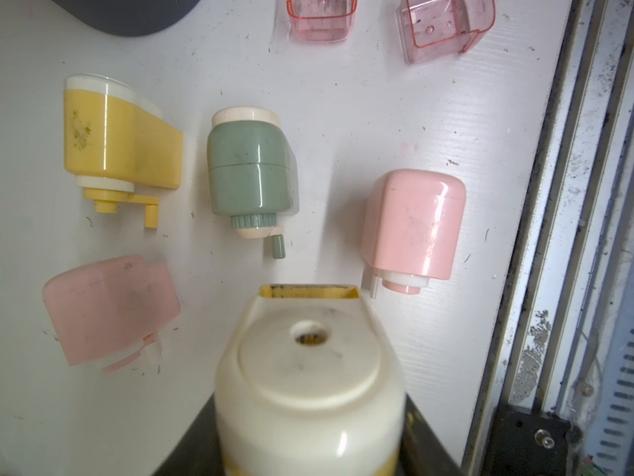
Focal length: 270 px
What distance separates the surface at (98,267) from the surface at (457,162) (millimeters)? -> 300
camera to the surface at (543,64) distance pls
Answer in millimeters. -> 232
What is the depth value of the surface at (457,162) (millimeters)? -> 240
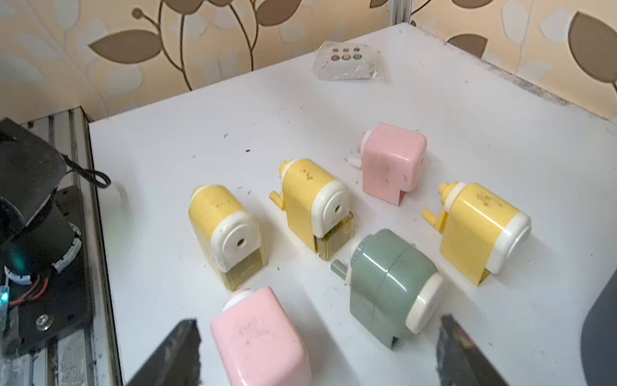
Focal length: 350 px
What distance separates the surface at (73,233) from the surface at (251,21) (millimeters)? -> 482
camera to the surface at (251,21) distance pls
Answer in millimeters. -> 687
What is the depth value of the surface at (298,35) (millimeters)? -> 757
